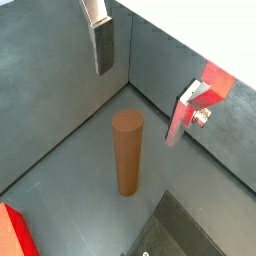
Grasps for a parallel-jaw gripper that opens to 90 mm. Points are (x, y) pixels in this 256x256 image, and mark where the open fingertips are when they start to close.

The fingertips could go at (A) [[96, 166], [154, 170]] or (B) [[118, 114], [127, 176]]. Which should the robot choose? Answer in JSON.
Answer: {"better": "B", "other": "slips"}

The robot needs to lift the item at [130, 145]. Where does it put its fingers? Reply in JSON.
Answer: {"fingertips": [[100, 138], [156, 142]]}

